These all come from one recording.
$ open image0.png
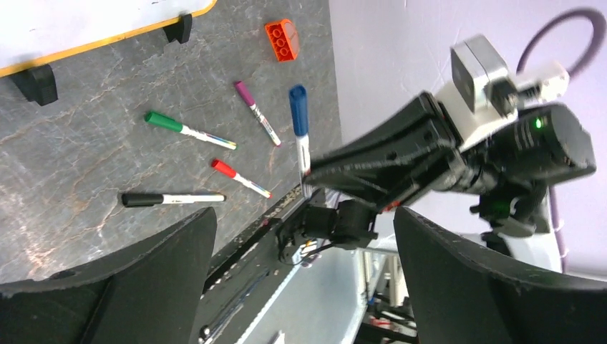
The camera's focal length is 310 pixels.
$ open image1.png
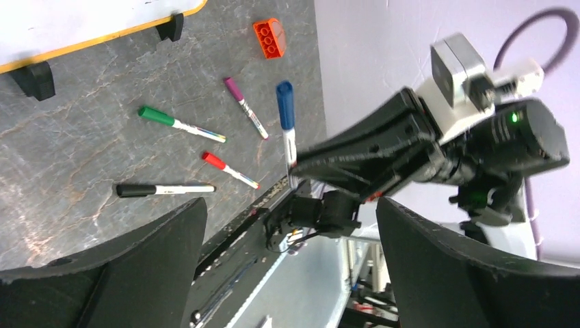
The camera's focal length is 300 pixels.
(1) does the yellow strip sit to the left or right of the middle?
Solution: left
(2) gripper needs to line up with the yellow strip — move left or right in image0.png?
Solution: left
